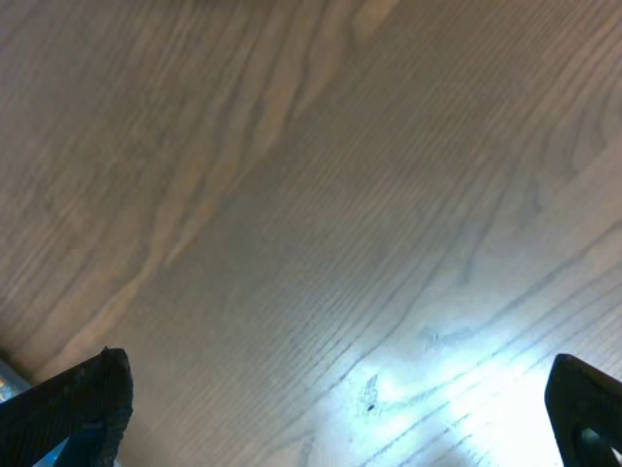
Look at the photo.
camera-to-point (327, 96) distance = 30.7 cm.
point (301, 350) distance from lens = 34.1 cm.
point (4, 287) or point (489, 114) nearer camera = Point (489, 114).
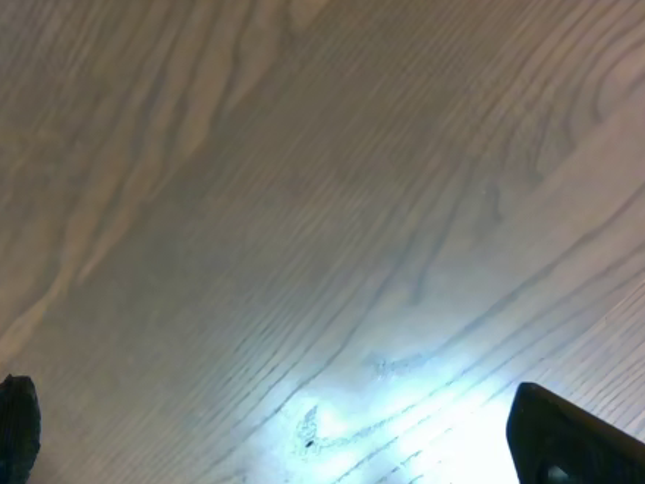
camera-to-point (415, 99) distance = 31.3 cm.
point (154, 35) distance from lens = 29.6 cm.
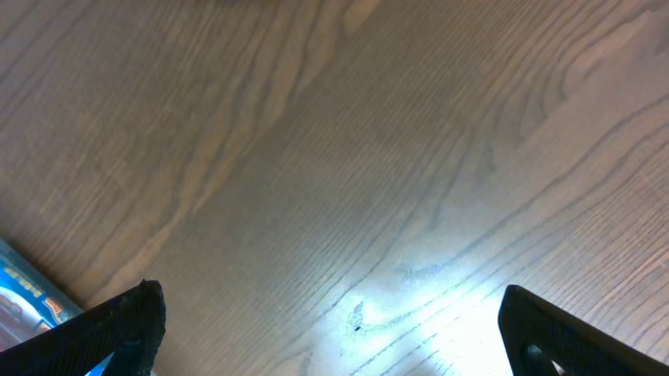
camera-to-point (631, 265) distance = 32.1 cm.
point (461, 346) distance from lens = 34.2 cm.
